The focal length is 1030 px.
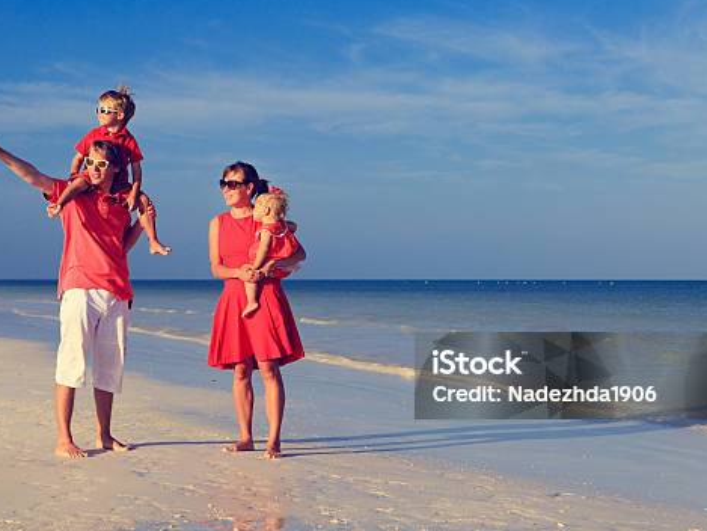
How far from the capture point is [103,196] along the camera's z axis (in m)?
6.30

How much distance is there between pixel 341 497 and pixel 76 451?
6.05ft

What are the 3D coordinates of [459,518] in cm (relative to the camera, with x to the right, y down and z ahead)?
(50, 119, 487)

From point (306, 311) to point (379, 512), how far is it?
35937mm

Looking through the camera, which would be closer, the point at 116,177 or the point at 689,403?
the point at 116,177

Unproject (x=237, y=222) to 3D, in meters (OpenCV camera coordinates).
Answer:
(-0.74, -0.27, 6.52)

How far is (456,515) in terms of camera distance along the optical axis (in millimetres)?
4929

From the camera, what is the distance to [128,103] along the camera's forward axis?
6.37m

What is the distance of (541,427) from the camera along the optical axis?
8.47 metres

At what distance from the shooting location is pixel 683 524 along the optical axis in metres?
4.95

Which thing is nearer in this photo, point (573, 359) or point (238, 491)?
point (238, 491)

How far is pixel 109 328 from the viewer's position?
637cm

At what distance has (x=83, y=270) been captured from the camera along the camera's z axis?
6.22 meters

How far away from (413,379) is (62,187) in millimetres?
7075

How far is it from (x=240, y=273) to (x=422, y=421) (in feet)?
9.70

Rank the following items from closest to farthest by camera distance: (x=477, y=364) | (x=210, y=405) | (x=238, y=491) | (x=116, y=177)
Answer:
(x=238, y=491)
(x=116, y=177)
(x=210, y=405)
(x=477, y=364)

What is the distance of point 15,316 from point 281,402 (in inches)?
983

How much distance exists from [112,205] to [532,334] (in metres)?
23.0

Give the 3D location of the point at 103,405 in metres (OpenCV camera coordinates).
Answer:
(-1.58, 0.88, 6.48)

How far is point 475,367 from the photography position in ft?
50.7

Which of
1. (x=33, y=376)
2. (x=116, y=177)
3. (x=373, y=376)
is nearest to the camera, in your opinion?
(x=116, y=177)

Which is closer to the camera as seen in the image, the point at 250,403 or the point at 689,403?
the point at 250,403

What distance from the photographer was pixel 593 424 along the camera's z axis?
28.7ft
